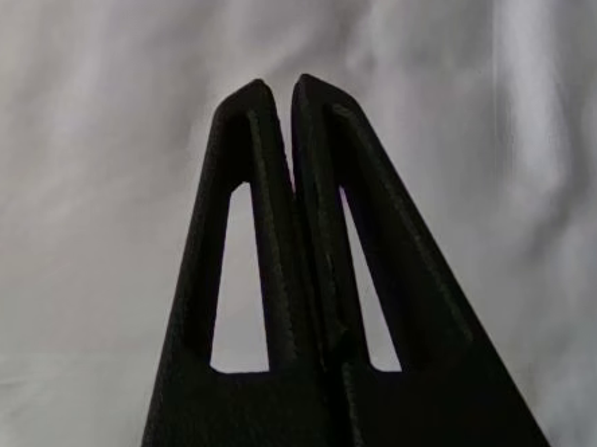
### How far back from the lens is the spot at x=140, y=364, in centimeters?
29.4

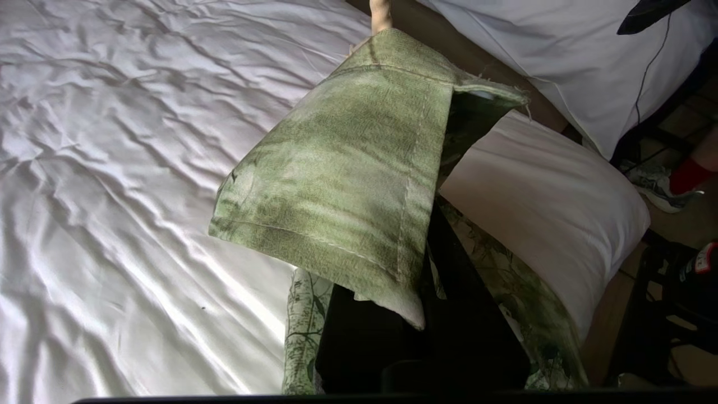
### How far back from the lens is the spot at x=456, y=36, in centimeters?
123.2

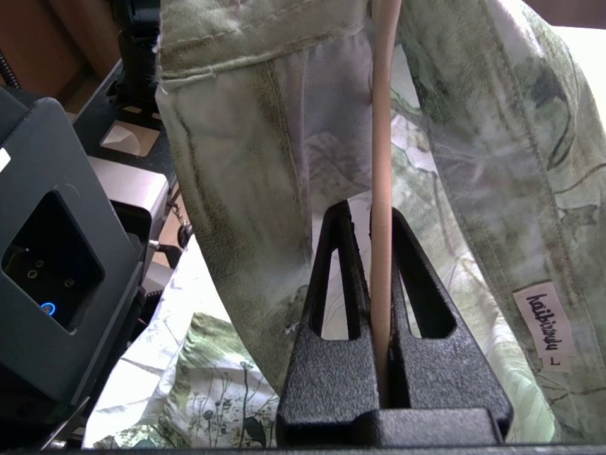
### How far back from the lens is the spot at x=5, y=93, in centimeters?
22.5

